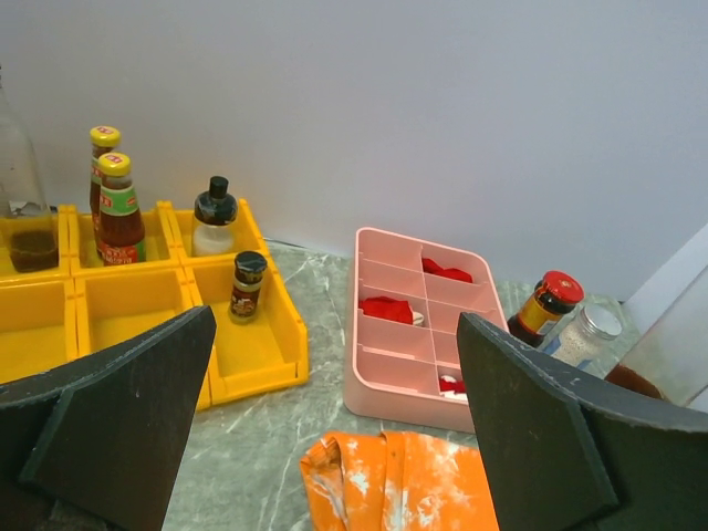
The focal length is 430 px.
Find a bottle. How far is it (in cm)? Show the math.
Position in the image: (215, 205)
Opposite edges: (193, 215), (234, 217)
Size in the image = √((234 - 193)² + (217 - 215)²) = 41 px
Real size ≈ 5.6 cm
Distance = focal length × real size / size in the image = 430 × 5.6 / 41 = 58.7 cm
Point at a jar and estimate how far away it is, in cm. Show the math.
Position in the image: (556, 295)
Opposite edges: (531, 296), (558, 320)
Size in the image = √((558 - 531)² + (320 - 296)²) = 36 px
Real size ≈ 5.5 cm
Distance = focal length × real size / size in the image = 430 × 5.5 / 36 = 65.7 cm
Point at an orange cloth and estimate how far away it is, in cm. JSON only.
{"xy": [389, 481], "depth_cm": 46.2}
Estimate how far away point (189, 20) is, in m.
0.527
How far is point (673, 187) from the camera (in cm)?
75.3
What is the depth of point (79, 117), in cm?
59.8
